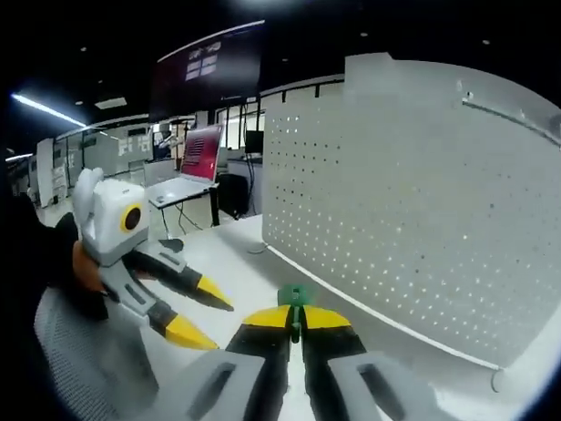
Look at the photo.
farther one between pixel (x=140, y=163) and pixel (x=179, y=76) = Pixel (x=140, y=163)
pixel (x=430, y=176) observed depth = 19.6 cm
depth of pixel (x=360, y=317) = 29.7 cm
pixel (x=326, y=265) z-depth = 37.6 cm
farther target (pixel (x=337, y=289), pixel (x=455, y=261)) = Pixel (x=337, y=289)
